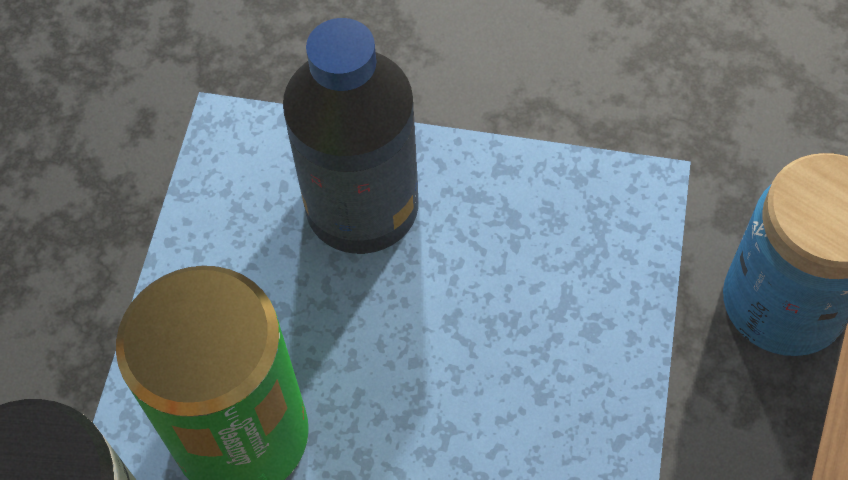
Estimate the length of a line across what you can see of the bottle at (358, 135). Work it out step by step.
True size ≈ 5.8 cm
Endpoints: (289, 140), (414, 131)
Size in pixels = √((414 - 289)² + (140 - 131)²) = 125 px
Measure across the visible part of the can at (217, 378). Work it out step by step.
True size ≈ 6.3 cm
Endpoints: (139, 403), (288, 357)
Size in pixels = √((288 - 139)² + (403 - 357)²) = 156 px
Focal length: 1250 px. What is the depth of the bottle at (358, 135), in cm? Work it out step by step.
Depth = focal length × true size / size in pixels = 1250 × 5.8 / 125 = 58.0 cm
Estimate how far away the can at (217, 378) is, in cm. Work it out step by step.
Depth = focal length × true size / size in pixels = 1250 × 6.3 / 156 = 50.5 cm
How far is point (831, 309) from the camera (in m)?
0.568
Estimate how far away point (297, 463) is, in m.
0.595
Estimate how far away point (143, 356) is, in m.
0.497
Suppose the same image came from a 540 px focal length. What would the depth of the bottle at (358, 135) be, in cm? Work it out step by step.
Depth = focal length × true size / size in pixels = 540 × 5.8 / 125 = 25.1 cm
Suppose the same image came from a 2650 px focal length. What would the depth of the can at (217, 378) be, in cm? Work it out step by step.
Depth = focal length × true size / size in pixels = 2650 × 6.3 / 156 = 107.0 cm
